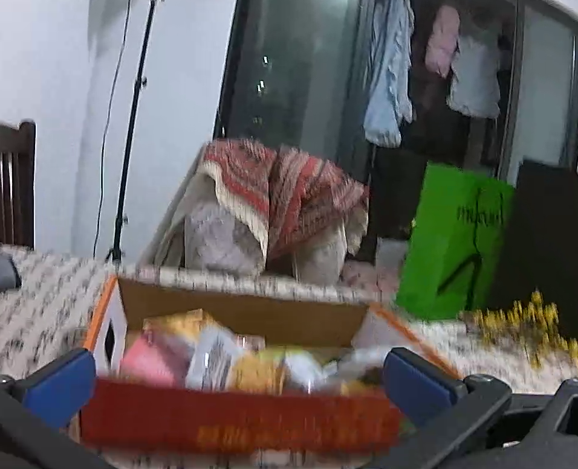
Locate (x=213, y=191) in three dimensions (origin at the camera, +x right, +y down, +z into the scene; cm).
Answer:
(-21.8, -12.6, 130.5)

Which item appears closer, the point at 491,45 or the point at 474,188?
the point at 474,188

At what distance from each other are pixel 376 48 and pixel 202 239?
206.9cm

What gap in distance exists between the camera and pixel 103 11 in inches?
64.62

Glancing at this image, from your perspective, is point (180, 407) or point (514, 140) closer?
point (180, 407)

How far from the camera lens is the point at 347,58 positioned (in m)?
2.175

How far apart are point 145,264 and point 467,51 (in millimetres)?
2755

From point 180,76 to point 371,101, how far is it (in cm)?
132.4

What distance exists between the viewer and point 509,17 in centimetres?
266.0

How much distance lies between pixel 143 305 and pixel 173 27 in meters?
1.674

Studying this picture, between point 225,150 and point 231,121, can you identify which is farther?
point 231,121

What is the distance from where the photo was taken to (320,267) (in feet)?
4.778

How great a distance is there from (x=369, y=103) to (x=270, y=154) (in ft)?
5.046

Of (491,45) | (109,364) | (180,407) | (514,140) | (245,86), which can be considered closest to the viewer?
(180,407)

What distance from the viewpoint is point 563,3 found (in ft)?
7.504

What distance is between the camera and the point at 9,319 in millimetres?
449

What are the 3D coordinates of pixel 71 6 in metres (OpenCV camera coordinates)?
(-0.727, -0.793, 1.281)

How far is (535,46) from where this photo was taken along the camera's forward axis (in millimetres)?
2389

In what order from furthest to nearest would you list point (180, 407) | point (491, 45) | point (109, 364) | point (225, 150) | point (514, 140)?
point (491, 45)
point (514, 140)
point (225, 150)
point (109, 364)
point (180, 407)

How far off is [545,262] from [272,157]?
889mm

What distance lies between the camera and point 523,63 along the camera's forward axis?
7.816 ft

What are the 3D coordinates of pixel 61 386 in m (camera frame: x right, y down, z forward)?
(-0.060, 0.041, 0.104)

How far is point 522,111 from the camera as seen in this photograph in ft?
7.957
